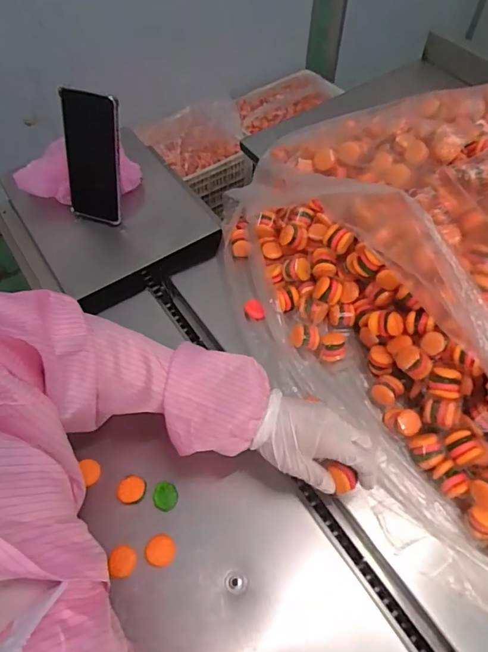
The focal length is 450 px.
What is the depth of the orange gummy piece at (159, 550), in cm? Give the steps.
Opposite edges: (160, 533), (160, 567)
Real size across the line of sight ≈ 3.3 cm
Apparent size = 567 - 533 = 34 px
Depth = focal length × real size / apparent size = 450 × 3.3 / 34 = 43.7 cm
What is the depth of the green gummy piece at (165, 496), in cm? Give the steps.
Opposite edges: (165, 480), (165, 512)
Real size across the line of sight ≈ 3.3 cm
Apparent size = 512 - 480 = 32 px
Depth = focal length × real size / apparent size = 450 × 3.3 / 32 = 46.4 cm
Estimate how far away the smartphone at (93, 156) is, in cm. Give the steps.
Opposite edges: (88, 91), (91, 220)
Real size across the line of sight ≈ 17.4 cm
Apparent size = √((91 - 88)² + (220 - 91)²) = 129 px
Depth = focal length × real size / apparent size = 450 × 17.4 / 129 = 60.7 cm
